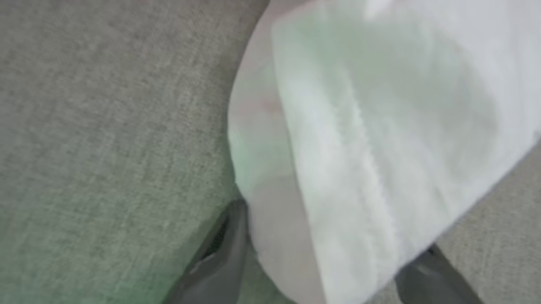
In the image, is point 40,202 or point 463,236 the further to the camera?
point 463,236

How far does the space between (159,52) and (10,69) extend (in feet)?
0.140

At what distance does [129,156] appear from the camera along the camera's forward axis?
0.114 meters

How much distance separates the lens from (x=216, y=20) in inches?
5.14

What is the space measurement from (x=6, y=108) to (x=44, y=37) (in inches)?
0.98

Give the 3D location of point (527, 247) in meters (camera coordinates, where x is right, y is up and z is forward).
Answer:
(0.121, -0.046, 0.151)

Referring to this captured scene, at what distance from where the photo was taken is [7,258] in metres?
0.102

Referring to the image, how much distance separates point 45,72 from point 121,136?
3.0 cm

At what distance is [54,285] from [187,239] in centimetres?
3.6

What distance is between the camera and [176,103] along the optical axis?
0.396 ft

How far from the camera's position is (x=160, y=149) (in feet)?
0.381

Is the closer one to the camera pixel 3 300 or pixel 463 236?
pixel 3 300

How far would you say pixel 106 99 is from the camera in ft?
0.383

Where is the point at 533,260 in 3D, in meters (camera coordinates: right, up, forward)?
(0.125, -0.052, 0.151)

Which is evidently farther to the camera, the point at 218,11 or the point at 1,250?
the point at 218,11

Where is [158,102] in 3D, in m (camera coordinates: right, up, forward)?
(-0.036, 0.016, 0.120)

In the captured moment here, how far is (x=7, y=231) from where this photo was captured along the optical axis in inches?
4.07

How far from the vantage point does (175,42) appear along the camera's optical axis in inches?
4.94

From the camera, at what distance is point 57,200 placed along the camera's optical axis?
10.7cm

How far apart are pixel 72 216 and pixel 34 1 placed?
0.069 meters

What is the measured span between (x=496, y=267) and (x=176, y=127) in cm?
14.5
